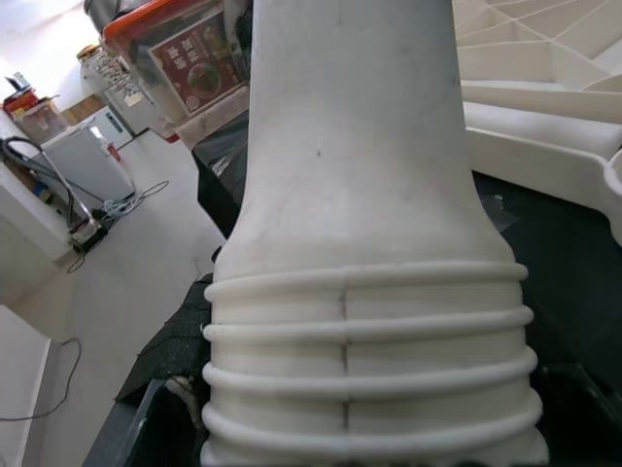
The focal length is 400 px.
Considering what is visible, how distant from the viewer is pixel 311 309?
0.185 feet

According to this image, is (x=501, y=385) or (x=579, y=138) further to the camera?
(x=579, y=138)

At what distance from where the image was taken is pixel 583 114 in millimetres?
241

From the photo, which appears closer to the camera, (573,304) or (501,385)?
(501,385)

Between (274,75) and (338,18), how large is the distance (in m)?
0.014

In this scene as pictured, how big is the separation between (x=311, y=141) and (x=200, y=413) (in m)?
0.048

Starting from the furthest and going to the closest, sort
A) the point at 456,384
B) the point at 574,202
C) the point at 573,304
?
the point at 574,202
the point at 573,304
the point at 456,384

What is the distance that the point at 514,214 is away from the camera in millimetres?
230

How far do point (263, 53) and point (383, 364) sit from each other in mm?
57

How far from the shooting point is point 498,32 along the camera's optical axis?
0.381 m

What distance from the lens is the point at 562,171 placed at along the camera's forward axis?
0.213 metres

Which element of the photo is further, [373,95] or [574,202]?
[574,202]

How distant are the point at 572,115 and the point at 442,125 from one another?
23.8 centimetres

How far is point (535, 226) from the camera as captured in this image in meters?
0.216

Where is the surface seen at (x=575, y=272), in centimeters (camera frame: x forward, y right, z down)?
(18.3, 12.2, 1.9)

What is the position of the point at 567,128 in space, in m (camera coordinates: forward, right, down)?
(0.227, 0.146, -0.059)

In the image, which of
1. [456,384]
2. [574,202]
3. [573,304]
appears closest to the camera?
[456,384]

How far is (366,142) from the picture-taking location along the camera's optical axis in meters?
0.062

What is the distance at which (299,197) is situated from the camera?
0.062m

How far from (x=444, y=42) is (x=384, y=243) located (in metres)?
0.037

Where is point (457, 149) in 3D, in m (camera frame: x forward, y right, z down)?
(0.065, 0.024, -0.014)

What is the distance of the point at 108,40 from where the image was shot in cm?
93.5
